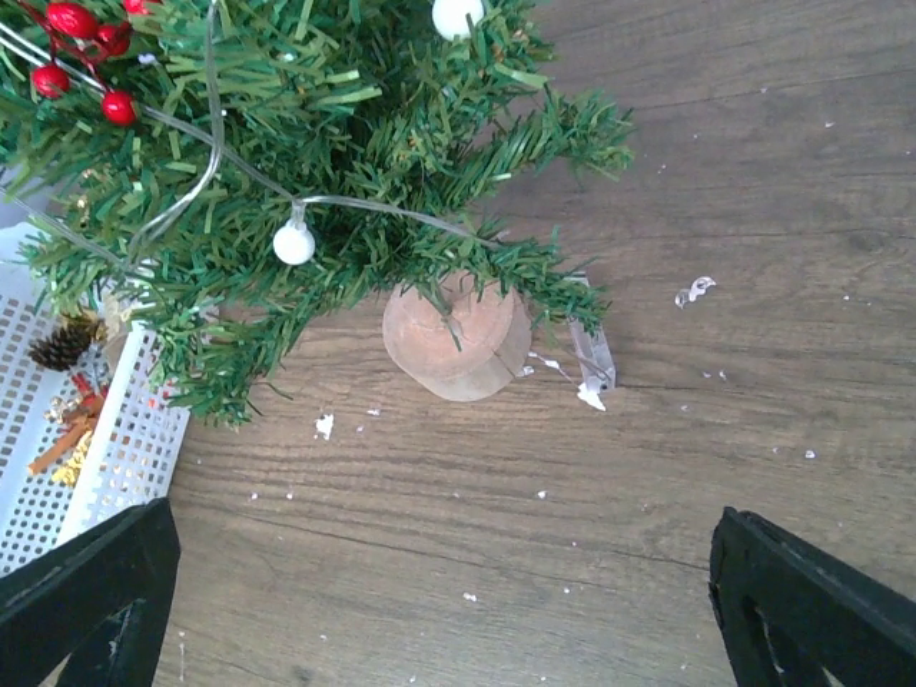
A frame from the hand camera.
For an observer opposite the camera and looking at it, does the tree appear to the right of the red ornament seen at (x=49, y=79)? no
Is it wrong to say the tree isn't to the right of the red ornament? yes
